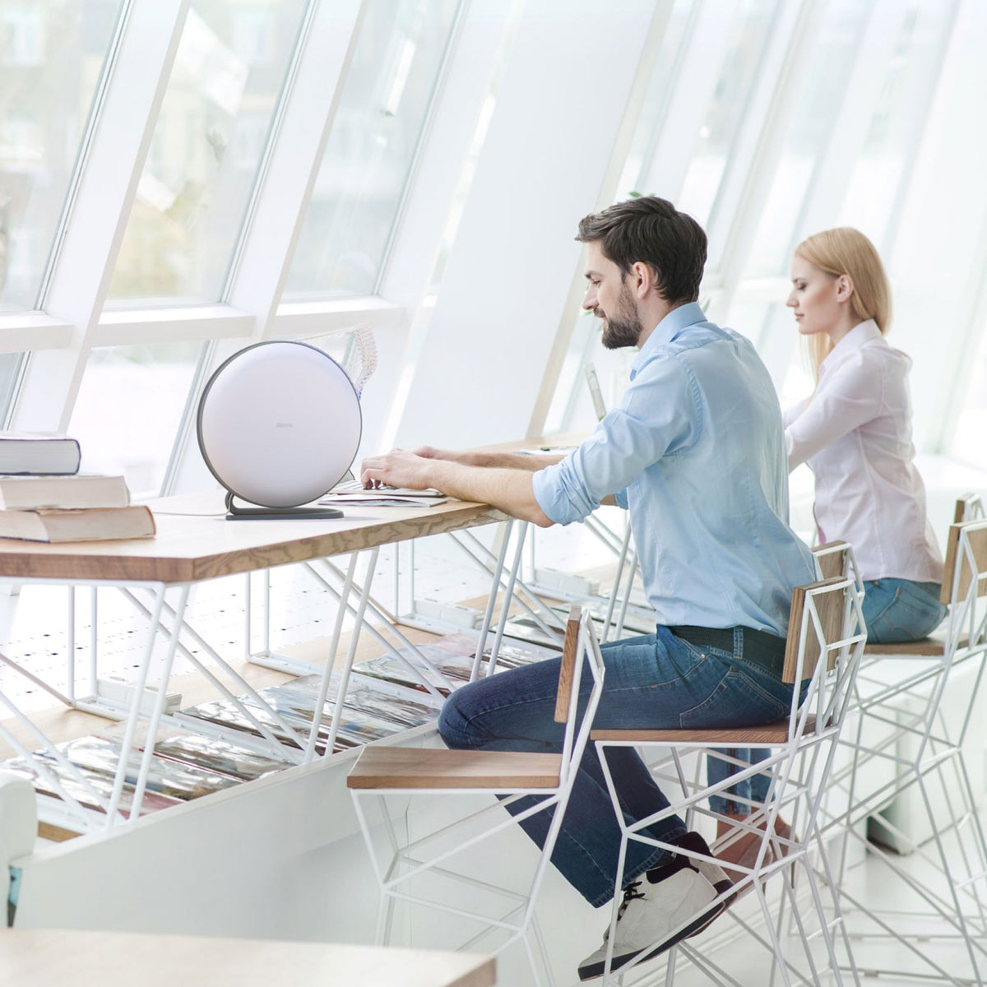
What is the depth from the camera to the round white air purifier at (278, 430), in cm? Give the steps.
Opposite edges: (276, 341), (276, 519)
Real span across the view ~ 27.2 cm
Span in the image = 519 - 341 = 178 px
Focal length ~ 2910 px
Distance = focal length * real span / span in the image = 2910 * 27.2 / 178 = 444.7 cm
